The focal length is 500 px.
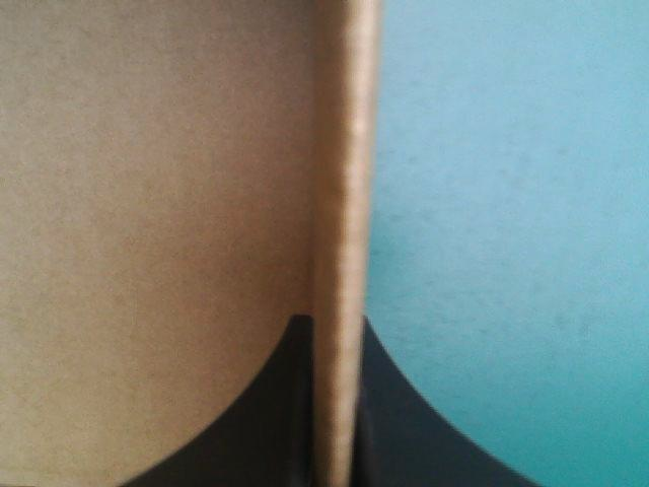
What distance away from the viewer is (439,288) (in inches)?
7.76

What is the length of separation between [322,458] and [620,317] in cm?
17.3

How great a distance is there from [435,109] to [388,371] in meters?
0.122

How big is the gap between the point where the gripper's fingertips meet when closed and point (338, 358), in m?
0.050

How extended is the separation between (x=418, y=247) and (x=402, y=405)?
0.386 feet

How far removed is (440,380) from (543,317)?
48 mm

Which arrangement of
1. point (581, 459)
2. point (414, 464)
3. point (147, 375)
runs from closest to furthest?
1. point (414, 464)
2. point (147, 375)
3. point (581, 459)

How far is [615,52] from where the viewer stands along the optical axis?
0.190 m

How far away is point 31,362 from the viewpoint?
0.182 m

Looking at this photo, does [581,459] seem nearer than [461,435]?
No

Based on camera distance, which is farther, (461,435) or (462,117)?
(462,117)

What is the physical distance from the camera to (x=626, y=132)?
0.637 ft

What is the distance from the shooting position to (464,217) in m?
0.194

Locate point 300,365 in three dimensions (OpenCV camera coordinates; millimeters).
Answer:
(-4, 27, 93)

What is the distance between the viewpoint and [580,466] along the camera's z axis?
0.210m

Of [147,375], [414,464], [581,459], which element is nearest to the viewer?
[414,464]

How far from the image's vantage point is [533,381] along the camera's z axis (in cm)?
20.4

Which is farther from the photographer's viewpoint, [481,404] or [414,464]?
[481,404]

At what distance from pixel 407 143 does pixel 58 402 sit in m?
0.161

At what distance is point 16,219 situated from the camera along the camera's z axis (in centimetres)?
17.1

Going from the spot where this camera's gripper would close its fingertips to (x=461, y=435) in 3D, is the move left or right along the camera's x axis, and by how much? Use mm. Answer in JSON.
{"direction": "right", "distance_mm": 19}

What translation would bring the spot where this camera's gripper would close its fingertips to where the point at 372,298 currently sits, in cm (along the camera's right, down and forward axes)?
(1.8, -0.1, 7.4)

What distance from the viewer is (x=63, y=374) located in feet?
0.601

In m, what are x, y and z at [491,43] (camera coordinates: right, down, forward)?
(0.062, -0.065, 0.186)

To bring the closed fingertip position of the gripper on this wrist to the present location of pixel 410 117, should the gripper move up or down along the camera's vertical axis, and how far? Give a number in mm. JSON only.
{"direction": "up", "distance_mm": 71}

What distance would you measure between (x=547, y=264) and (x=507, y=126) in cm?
5.7

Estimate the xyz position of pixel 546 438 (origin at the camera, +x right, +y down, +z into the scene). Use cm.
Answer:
(9.2, 9.0, 20.8)
